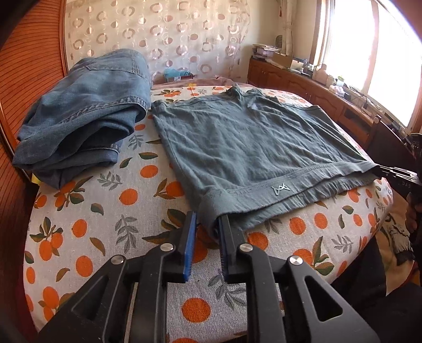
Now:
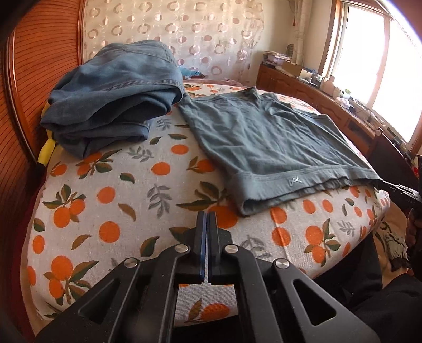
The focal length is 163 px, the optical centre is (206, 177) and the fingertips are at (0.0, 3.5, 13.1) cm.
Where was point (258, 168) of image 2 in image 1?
[237, 181]
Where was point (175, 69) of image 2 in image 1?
[139, 81]
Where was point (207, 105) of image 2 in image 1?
[183, 111]
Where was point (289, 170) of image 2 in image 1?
[273, 177]
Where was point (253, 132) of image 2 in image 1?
[233, 136]
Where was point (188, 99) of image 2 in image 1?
[163, 106]
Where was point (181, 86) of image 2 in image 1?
[143, 101]
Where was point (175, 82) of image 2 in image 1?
[134, 99]
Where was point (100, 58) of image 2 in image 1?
[65, 80]
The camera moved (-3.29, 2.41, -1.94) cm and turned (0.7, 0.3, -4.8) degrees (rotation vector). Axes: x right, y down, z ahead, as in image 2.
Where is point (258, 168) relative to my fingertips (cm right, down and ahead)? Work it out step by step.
Same point in image 1: (237, 181)
Lens distortion: too large to triangulate
Depth by eye ~ 17.9 cm
Right of the camera ~ 5.9 cm
Down from the camera ~ -0.9 cm
Offset = (right, down, depth) - fingertips = (5.9, -0.9, 17.9) - (0.0, 3.5, 13.1) = (5.9, -4.4, 4.8) cm
Between the fingers? no
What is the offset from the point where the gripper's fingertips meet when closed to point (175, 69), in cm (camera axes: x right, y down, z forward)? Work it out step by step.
Same point in image 1: (139, 81)
Lens distortion: too large to triangulate
Depth by eye ~ 18.7 cm
Right of the camera ~ -4.4 cm
Down from the camera ~ -14.8 cm
Offset = (right, down, depth) - fingertips = (-4.4, -14.8, 18.7) - (0.0, 3.5, 13.1) = (-4.4, -18.3, 5.6) cm
Between the fingers? no
